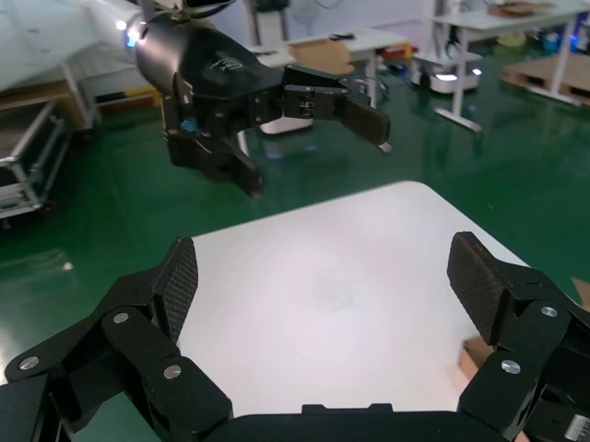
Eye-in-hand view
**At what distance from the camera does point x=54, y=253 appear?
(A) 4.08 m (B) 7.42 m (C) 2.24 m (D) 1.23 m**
(C)

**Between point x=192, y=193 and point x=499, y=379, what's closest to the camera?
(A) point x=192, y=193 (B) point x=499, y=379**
(B)

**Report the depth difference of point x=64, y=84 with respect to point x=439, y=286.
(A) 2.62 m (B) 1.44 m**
(A)

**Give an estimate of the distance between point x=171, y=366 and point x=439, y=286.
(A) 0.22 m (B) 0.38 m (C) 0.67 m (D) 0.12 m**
(C)

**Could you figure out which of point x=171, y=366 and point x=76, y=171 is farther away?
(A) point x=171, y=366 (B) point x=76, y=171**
(B)

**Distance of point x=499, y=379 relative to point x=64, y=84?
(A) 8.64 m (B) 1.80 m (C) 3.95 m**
(C)

